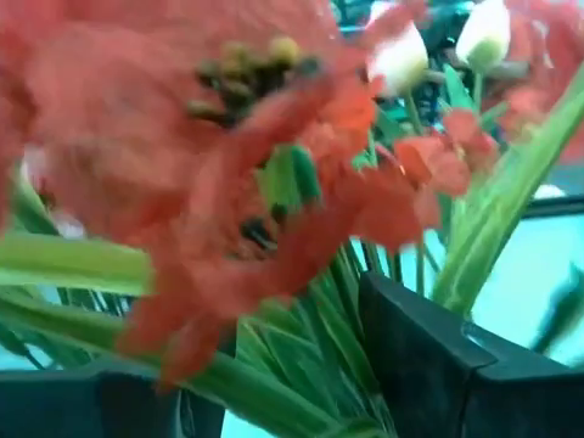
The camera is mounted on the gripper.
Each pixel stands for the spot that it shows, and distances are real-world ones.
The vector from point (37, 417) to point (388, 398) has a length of 7.3 cm.
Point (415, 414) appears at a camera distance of 7.7 cm.
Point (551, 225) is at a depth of 65.5 cm.
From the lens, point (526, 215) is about 70.1 cm away.
